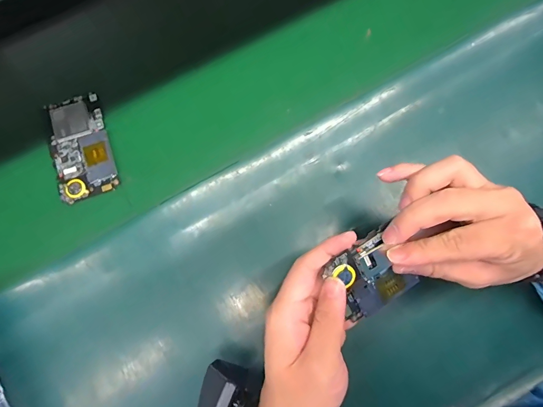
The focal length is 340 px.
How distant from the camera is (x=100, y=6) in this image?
0.552m

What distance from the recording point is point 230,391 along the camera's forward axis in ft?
0.819

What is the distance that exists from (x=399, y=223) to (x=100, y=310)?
29.8cm

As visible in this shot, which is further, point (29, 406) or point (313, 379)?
point (29, 406)

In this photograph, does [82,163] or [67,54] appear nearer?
[82,163]

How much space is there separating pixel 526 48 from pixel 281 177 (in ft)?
1.147

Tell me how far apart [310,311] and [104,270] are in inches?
8.86

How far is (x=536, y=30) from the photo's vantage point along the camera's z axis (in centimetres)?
42.1

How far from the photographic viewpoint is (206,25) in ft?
2.030

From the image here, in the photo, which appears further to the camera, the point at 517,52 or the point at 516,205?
the point at 517,52

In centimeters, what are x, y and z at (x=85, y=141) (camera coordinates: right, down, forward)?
(-21.4, -7.2, 38.6)

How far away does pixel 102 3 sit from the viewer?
1.809 feet

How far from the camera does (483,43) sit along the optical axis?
1.353ft

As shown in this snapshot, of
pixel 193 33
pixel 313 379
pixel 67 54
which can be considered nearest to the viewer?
pixel 313 379

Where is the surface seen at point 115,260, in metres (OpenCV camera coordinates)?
(-0.164, 0.060, 0.353)

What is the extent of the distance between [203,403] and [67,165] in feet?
0.957

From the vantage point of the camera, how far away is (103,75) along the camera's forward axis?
0.587 m

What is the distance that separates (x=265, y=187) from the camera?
0.376 meters

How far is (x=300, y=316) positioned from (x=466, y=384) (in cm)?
24.9

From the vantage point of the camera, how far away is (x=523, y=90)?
40.9 cm

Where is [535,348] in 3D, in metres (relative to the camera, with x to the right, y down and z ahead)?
(0.277, 0.152, 0.352)

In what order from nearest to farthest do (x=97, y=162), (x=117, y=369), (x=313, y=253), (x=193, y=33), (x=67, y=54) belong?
1. (x=313, y=253)
2. (x=117, y=369)
3. (x=97, y=162)
4. (x=67, y=54)
5. (x=193, y=33)

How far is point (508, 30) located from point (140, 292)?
0.531 meters
